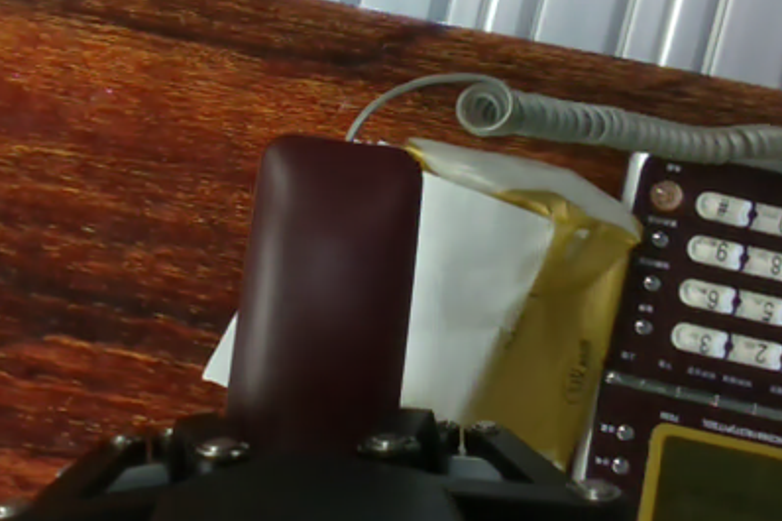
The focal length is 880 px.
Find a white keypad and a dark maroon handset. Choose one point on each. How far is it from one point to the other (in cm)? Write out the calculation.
White keypad: at (727, 211), depth ≈ 37.0 cm
Dark maroon handset: at (329, 262), depth ≈ 16.3 cm
Offset in the image plane ≈ 16.7 cm
Depth offset = 37.0 − 16.3 = 20.7 cm
Total distance = √(offset in the image plane² + depth offset²) = √(16.7² + 20.7²) = 26.6 cm
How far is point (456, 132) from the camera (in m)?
0.400
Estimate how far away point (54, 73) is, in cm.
39.8
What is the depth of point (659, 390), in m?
0.362
